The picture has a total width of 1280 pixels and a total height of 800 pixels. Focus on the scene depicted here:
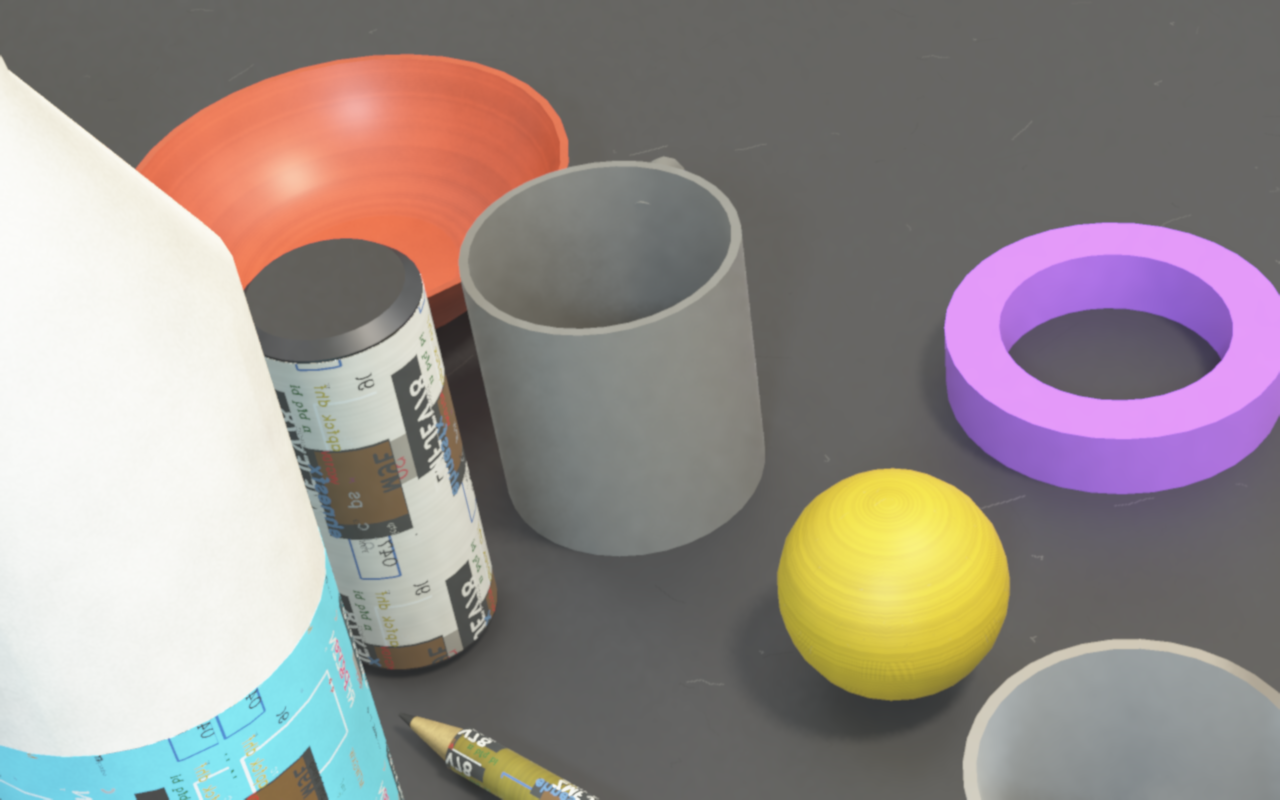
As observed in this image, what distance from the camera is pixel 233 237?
80.0 cm

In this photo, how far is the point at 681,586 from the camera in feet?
2.128

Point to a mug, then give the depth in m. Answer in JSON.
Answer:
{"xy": [621, 395], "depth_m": 0.616}

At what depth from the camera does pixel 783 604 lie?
0.586m

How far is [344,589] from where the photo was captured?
61.1 centimetres

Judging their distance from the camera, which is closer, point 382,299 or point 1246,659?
point 382,299

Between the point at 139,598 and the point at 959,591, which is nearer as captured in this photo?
the point at 139,598

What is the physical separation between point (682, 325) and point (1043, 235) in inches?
6.93

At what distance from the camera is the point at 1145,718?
498 millimetres

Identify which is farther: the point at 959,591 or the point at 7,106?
the point at 959,591

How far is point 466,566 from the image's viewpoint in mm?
618

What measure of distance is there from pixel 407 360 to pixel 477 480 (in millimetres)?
141

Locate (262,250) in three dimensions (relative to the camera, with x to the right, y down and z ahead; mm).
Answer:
(-148, -59, 803)

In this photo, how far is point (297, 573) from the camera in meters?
0.432

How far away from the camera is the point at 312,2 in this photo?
0.957 meters

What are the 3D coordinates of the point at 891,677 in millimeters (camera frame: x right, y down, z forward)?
(70, 77, 570)

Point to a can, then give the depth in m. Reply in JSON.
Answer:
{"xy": [377, 447], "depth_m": 0.571}

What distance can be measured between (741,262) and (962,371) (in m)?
0.093

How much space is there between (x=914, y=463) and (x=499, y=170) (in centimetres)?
22.0
